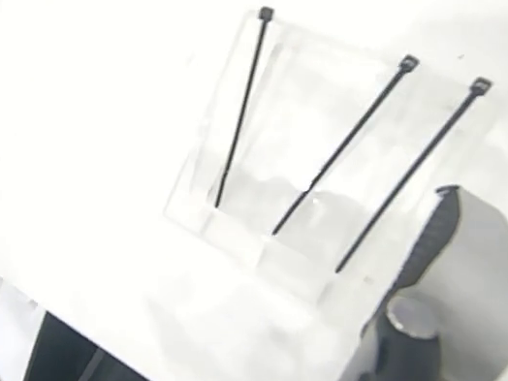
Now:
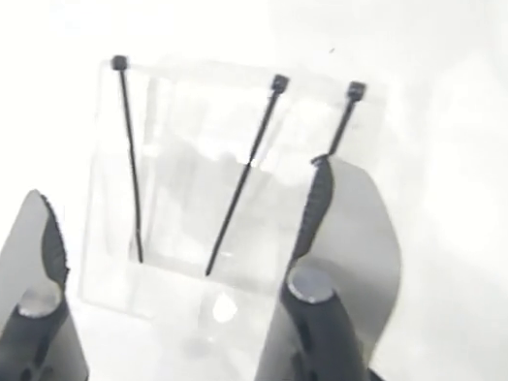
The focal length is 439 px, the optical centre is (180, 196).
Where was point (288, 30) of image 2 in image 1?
[415, 32]
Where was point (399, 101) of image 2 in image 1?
out of view
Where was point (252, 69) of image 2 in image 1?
[372, 63]
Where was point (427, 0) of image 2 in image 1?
out of view
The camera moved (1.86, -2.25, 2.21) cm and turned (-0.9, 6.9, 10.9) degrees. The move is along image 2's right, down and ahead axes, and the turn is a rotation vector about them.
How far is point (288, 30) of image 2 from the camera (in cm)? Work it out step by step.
Match in image 1: (415, 32)
Lens distortion: small
Corrected for the turn = (415, 32) rotated by (0.9, -6.9, -10.9) degrees = (319, -2)
Disparity in y = -2 − 30 = -32 px
Pixels from centre = -2 − 196 = -198 px
Depth = (focal length × move down − pixels from centre × move ahead) / disparity = (439 × (-2.25) − (-198) × 2.21) / (-32) = (-987.75 − (-437.58)) / (-32) = -550.17 / (-32) = 17.2 cm
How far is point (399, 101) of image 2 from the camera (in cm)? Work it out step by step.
Match in image 1: out of view, so can't triangulate
Depth by eye ≈ 16.1 cm
